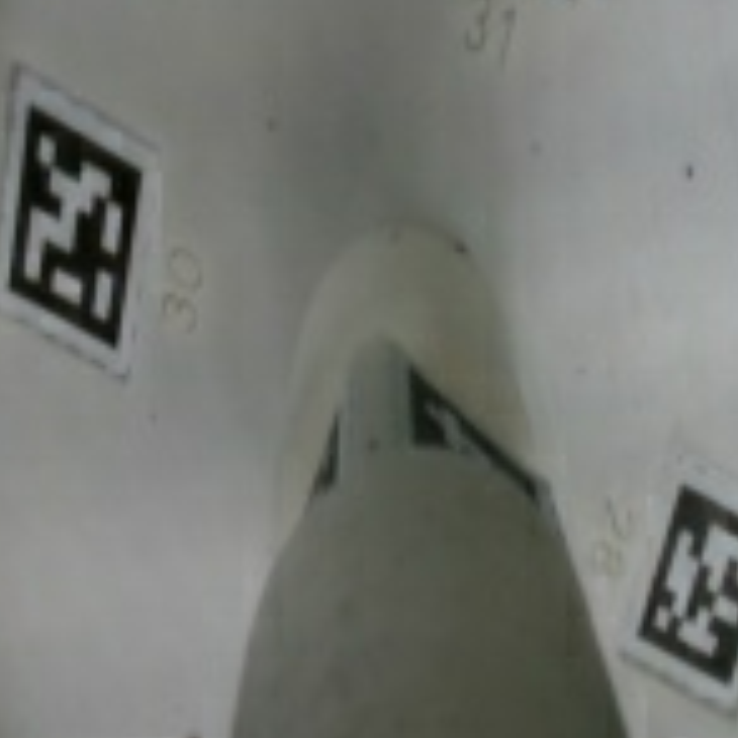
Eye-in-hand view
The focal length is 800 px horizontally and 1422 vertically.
how far away is the surface at (149, 604) from the surface at (598, 447)
about 8.7 cm

how far away is the surface at (108, 563) from the camera in this shot
about 15.3 cm

From where this photo was taken, how far away is the surface at (568, 366)?
about 14.4 cm

Estimate the distance between the camera and the surface at (598, 447).
about 14.7 cm

Give an estimate of the distance between the surface at (376, 88) and the surface at (164, 447).
about 5.4 cm

What is the Euclidean distance between the surface at (189, 305) and the surface at (568, 366)?
about 6.8 cm

